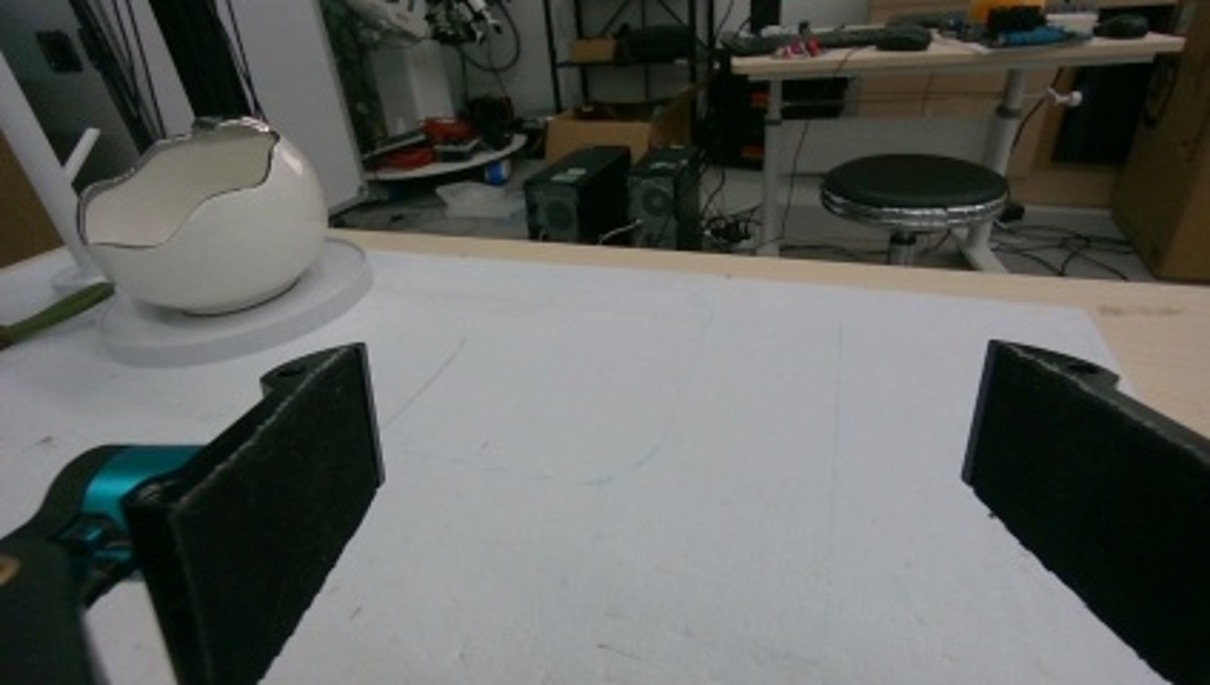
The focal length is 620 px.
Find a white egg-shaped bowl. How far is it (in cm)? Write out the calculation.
Position in the image: (201, 215)
Edges: (104, 275), (311, 172)
Size in pixels = sqrt((311 - 104)^2 + (275 - 172)^2) = 231 px
Physical size: about 12.7 cm
Depth = focal length * physical size / size in pixels = 620 * 12.7 / 231 = 34.1 cm
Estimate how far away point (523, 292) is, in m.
0.404
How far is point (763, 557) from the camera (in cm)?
21.2
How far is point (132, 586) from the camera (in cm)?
22.3
